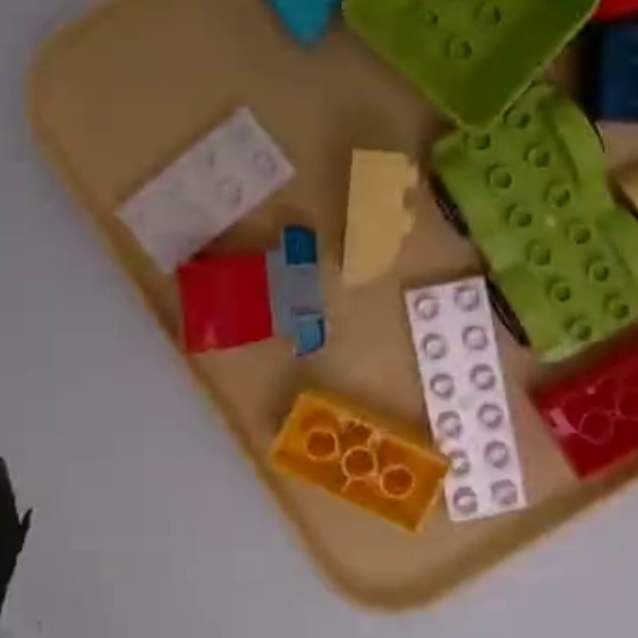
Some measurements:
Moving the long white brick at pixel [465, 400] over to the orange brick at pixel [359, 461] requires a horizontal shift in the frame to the left.
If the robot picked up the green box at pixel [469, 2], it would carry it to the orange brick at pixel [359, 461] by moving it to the left in the frame.
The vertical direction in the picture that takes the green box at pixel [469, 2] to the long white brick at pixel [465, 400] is down.
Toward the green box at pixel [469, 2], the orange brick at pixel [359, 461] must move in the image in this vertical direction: up.
